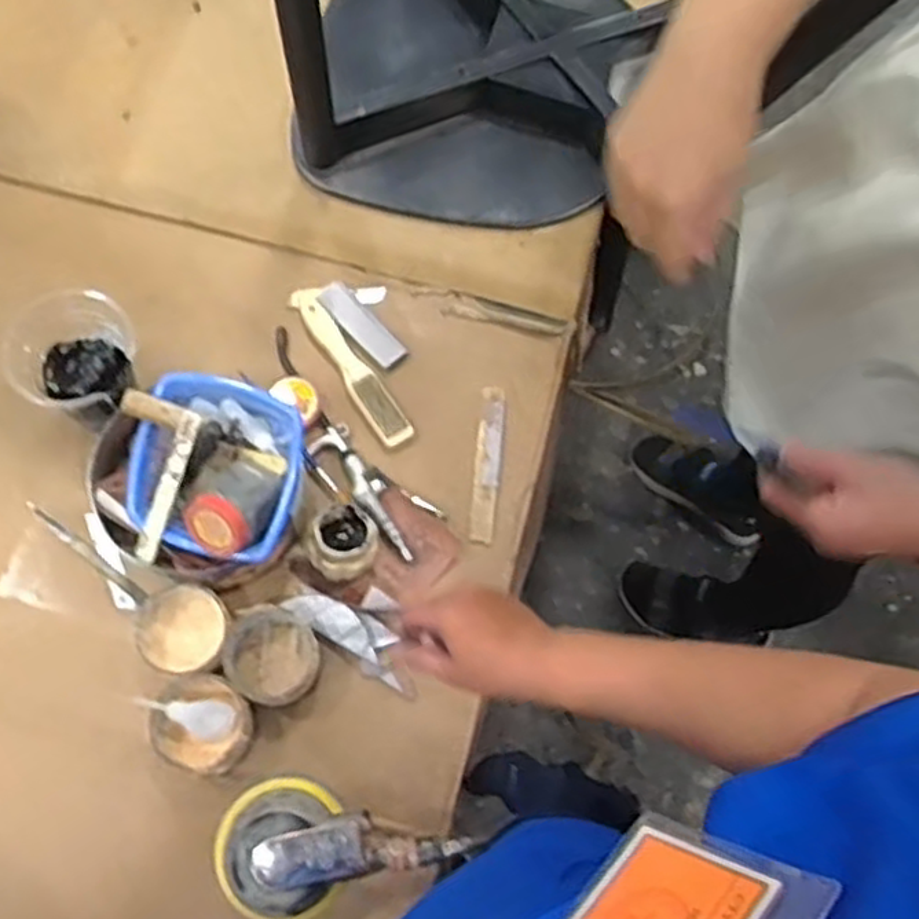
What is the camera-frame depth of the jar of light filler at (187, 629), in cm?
79.5
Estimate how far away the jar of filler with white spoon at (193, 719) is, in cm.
77.6
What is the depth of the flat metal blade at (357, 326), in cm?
92.0
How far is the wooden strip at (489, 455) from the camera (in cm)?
89.0
